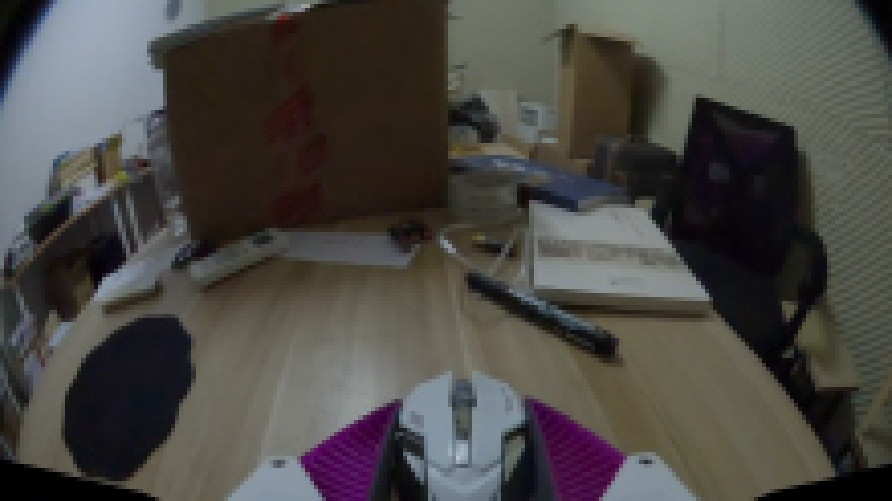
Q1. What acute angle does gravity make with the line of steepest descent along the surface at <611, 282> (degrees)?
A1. around 89 degrees

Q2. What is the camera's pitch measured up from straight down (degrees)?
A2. around 63 degrees

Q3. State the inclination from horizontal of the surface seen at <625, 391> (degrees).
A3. around 0 degrees

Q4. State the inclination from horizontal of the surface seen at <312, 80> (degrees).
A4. around 89 degrees

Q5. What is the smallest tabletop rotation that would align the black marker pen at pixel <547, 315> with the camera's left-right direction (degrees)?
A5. around 47 degrees

